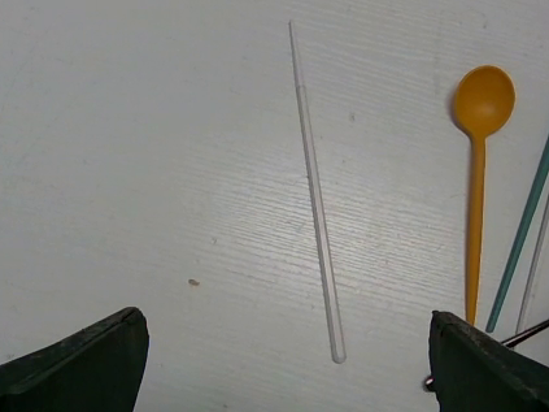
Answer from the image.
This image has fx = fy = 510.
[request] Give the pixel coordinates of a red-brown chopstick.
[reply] Not in the image
